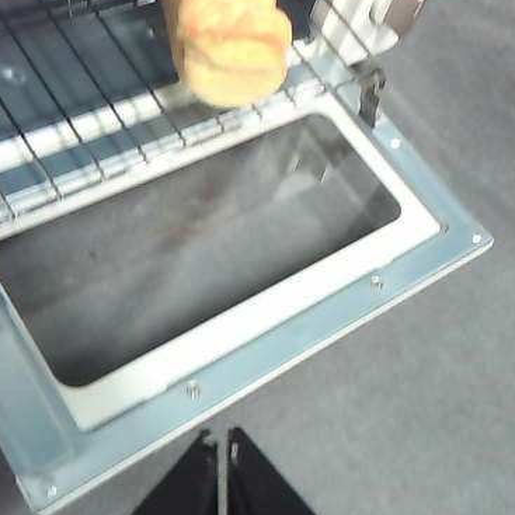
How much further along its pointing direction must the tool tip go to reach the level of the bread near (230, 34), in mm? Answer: 218 mm.
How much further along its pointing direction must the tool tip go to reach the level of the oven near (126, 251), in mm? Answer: 245 mm.
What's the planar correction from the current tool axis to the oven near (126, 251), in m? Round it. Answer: 0.06 m left / 0.04 m down.
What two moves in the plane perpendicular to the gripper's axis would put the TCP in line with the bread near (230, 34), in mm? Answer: 3 mm right / 82 mm up.
